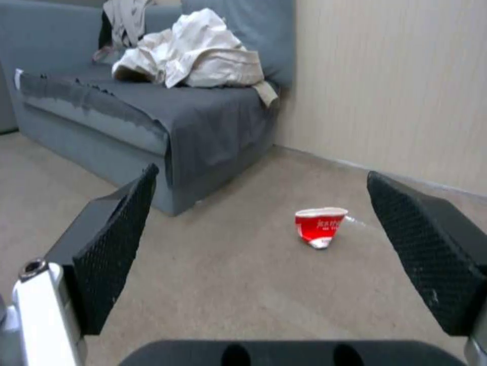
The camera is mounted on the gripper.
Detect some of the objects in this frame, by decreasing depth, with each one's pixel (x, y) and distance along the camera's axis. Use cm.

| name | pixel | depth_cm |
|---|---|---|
| gray cushion | [267, 27] | 112.5 |
| white cloth garment | [199, 50] | 96.2 |
| dark gray blanket | [206, 129] | 82.1 |
| gray sofa | [199, 140] | 80.0 |
| red paper cup | [317, 227] | 73.5 |

